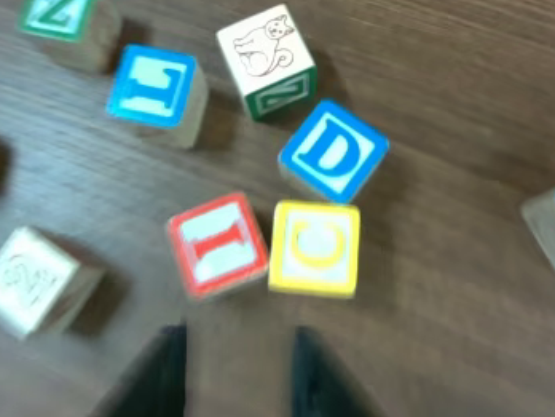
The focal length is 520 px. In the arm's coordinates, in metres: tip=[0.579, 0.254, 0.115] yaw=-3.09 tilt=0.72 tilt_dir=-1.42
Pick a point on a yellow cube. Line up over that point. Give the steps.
Yellow cube: pixel (316, 230)
Spot straight below the gripper: (263, 329)
Gap right in the image ≈ 0.020 m
Gap up in the image ≈ 0.035 m
Image right, in the arm's axes = (cos(yaw), sin(yaw)) = (cos(-3.09), sin(-3.09)) = (-0.999, -0.052)
Image up, in the arm's axes = (-sin(yaw), cos(yaw)) = (0.052, -0.999)
Move = gap right × image right + gap up × image up = 0.020 × (-0.999, -0.052) + 0.035 × (0.052, -0.999) = (-0.018, -0.036) m
New position = tip + move = (0.579, 0.254) + (-0.018, -0.036) = (0.561, 0.218) m
Distance to move = √((-0.018)² + (-0.036)²) = 0.040 m
Lined up already (within 0.02 m)? 0.040 ≥ 0.02, so no
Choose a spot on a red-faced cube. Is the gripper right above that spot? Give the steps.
Red-faced cube: pixel (220, 254)
Spot straight below the gripper: (263, 329)
Gap right in the image ≈ -0.014 m
Gap up in the image ≈ 0.027 m
Image right, in the arm's axes = (cos(yaw), sin(yaw)) = (cos(-3.09), sin(-3.09)) = (-0.999, -0.052)
Image up, in the arm's axes = (-sin(yaw), cos(yaw)) = (0.052, -0.999)
Move = gap right × image right + gap up × image up = -0.014 × (-0.999, -0.052) + 0.027 × (0.052, -0.999) = (0.015, -0.026) m
New position = tip + move = (0.579, 0.254) + (0.015, -0.026) = (0.594, 0.228) m
Distance to move = √(0.015² + (-0.026)²) = 0.030 m
Lined up (within 0.02 m)? 0.030 ≥ 0.02, so no
